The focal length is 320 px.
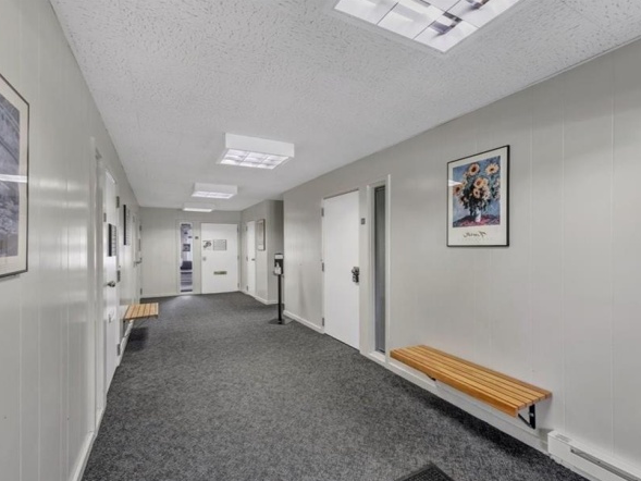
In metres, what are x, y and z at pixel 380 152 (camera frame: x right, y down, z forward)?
(0.68, -0.97, 3.53)

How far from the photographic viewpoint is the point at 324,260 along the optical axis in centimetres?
477

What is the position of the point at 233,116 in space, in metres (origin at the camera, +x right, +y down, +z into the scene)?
(-0.67, -0.97, 2.61)

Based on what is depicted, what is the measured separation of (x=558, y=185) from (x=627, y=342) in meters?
0.95

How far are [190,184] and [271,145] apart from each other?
2792 mm

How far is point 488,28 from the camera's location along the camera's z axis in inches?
57.0

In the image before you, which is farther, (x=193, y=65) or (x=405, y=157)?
(x=405, y=157)

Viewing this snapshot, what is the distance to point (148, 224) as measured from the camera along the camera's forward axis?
8617 mm

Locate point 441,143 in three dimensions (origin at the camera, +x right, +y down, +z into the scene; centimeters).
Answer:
(107, -85, 275)

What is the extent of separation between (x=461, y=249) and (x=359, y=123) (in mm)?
1354

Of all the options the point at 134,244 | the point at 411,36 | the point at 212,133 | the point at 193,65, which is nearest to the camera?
the point at 411,36

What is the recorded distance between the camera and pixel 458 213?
8.39ft

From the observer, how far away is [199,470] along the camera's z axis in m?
2.00

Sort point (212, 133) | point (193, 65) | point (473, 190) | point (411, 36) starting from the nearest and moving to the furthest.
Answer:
point (411, 36) → point (193, 65) → point (473, 190) → point (212, 133)

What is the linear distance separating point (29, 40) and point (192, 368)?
3.17 metres

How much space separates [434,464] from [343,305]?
2.49m

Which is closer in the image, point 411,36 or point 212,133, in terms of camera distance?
point 411,36

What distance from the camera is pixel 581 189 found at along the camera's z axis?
178 cm

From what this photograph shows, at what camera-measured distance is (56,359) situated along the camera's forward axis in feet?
5.02

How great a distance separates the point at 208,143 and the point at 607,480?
380cm

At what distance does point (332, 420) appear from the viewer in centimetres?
246

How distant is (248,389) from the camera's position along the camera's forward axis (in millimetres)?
3050
